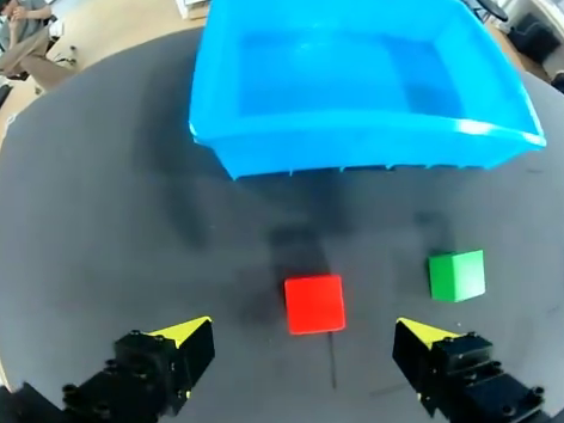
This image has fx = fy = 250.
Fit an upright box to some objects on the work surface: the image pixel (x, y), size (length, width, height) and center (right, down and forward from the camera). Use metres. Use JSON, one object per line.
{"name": "green cube", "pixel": [454, 277], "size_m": [0.030, 0.030, 0.029], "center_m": [0.116, 0.041, 0.135]}

